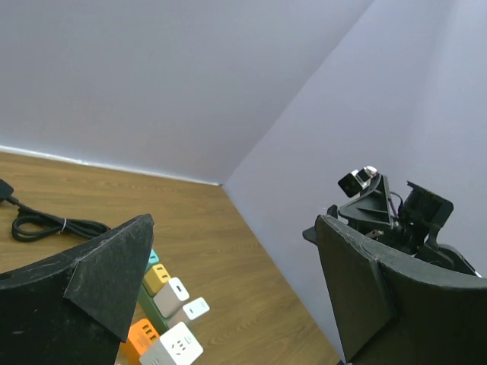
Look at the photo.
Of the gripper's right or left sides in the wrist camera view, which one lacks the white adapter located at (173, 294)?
Right
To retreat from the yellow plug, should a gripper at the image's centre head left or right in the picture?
Right
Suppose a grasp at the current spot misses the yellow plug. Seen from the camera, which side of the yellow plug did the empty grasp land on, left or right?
Right
